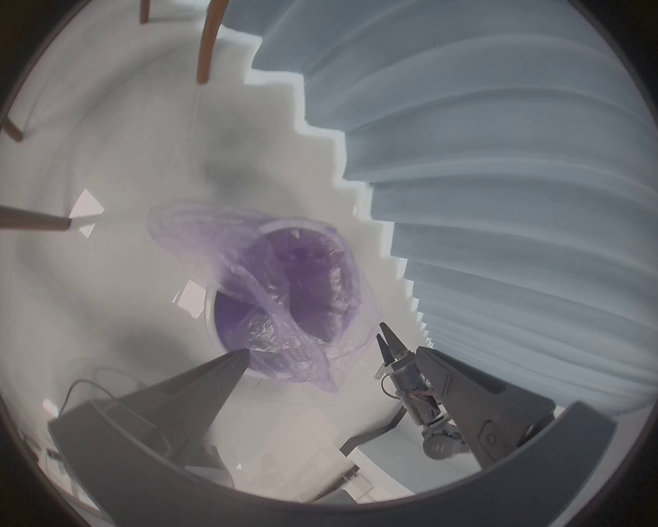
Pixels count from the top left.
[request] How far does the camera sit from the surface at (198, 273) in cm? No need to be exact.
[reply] 33
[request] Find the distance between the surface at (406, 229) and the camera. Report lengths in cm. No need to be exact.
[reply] 63
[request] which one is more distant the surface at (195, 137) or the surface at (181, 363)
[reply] surface at (181, 363)
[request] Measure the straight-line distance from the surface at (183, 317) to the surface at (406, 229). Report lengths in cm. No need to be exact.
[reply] 73
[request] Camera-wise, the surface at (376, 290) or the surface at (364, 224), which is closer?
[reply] surface at (364, 224)
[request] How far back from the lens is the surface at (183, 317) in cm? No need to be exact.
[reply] 32
